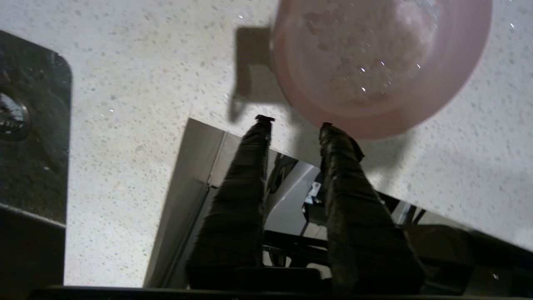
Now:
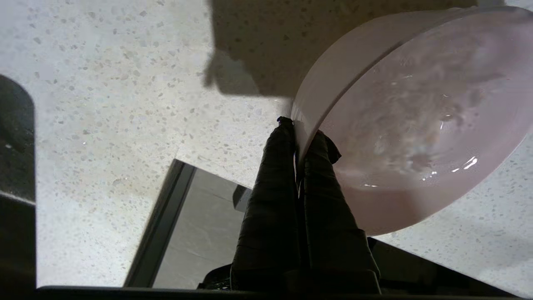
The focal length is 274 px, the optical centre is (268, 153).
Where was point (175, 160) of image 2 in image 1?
[189, 119]
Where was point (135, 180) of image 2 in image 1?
[155, 145]
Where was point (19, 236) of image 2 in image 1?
[49, 264]
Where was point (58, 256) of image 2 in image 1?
[85, 244]
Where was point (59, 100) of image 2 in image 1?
[92, 67]
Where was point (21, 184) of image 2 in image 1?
[54, 206]
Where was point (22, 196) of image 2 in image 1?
[55, 218]
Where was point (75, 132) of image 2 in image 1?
[104, 98]
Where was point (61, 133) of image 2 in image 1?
[92, 101]
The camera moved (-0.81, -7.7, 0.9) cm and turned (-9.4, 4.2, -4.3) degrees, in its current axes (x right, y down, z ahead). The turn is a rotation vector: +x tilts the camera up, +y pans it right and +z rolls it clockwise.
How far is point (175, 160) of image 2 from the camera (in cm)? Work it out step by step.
Match in image 1: (189, 119)
Lens distortion: small
Corrected for the turn = (189, 119) rotated by (9.4, -4.2, 4.3) degrees = (168, 63)
Shift in y = 63 - 160 = -97 px
Pixels from centre = 63 - 153 = -90 px
Depth = (focal length · move down - pixels from centre · move ahead) / shift = (274 · (-7.7) - (-90) · 0.9) / (-97) = (-2109.8 - (-81)) / (-97) = -2028.8 / (-97) = 20.9 cm
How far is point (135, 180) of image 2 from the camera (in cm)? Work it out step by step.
Match in image 1: (155, 145)
Lens distortion: small
Corrected for the turn = (155, 145) rotated by (9.4, -4.2, 4.3) degrees = (131, 89)
Shift in y = 89 - 180 = -91 px
Pixels from centre = 89 - 153 = -64 px
Depth = (focal length · move down - pixels from centre · move ahead) / shift = (274 · (-7.7) - (-64) · 0.9) / (-91) = (-2109.8 - (-57.6)) / (-91) = -2052.2 / (-91) = 22.6 cm
